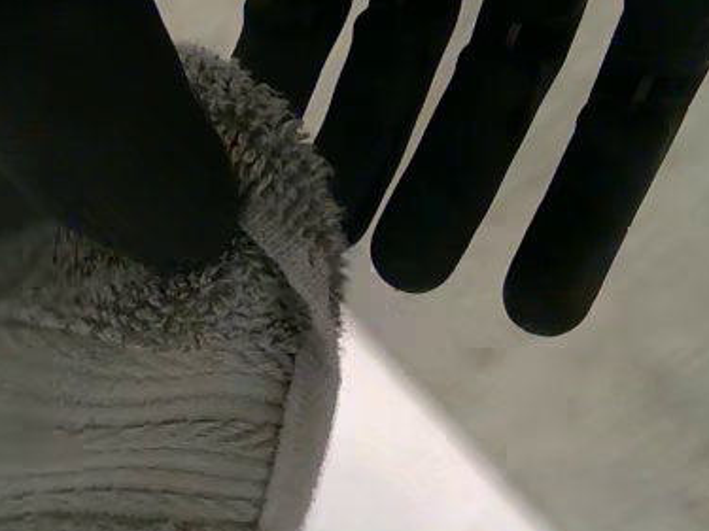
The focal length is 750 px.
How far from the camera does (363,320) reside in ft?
2.244

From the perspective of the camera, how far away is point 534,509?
59.7 cm

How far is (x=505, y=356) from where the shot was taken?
2.131 feet

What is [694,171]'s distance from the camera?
0.579 m

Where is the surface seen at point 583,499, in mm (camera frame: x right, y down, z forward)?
(191, 196, 620)

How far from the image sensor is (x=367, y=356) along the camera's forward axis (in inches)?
24.59

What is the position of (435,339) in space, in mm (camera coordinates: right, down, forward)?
(73, 68, 680)

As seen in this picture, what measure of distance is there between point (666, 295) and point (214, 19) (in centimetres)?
51.9

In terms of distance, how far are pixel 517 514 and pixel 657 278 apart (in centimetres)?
21.4

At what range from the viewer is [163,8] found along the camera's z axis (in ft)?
2.703

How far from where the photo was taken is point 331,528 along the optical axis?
408mm

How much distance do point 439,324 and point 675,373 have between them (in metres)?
0.198

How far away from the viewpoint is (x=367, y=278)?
71.1 centimetres

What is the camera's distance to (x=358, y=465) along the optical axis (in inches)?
18.75

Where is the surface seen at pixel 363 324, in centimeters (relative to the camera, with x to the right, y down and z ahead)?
(0.8, 5.4, 67.9)
